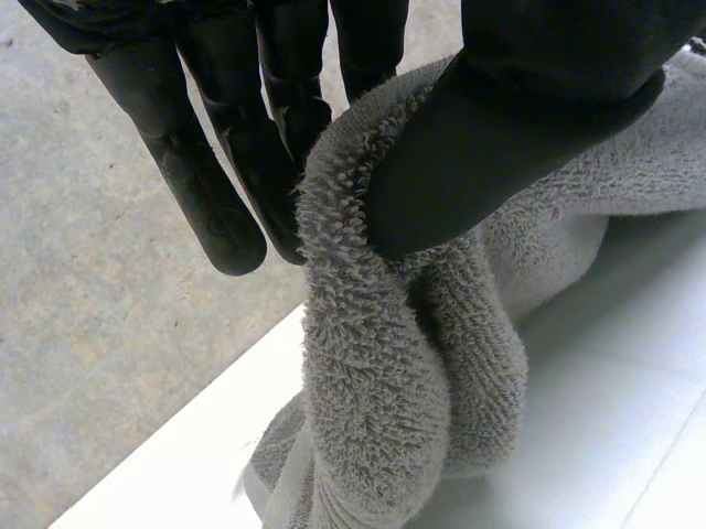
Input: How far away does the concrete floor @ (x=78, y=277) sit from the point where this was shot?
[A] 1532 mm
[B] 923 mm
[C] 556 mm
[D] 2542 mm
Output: [C] 556 mm
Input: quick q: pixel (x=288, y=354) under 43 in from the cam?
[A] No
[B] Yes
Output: [B] Yes
